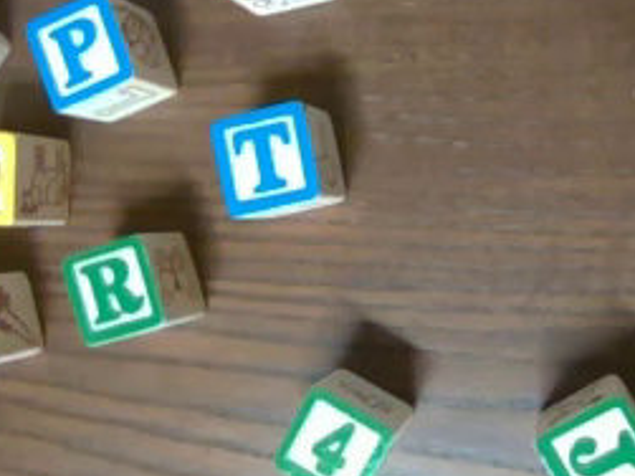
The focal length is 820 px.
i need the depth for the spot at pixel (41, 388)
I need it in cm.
about 31.6 cm
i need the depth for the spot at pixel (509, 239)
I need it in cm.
about 26.2 cm
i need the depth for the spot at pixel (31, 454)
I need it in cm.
about 31.9 cm
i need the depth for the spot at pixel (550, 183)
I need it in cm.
about 25.8 cm
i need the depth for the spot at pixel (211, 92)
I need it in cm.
about 29.3 cm
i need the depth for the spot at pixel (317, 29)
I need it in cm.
about 28.1 cm
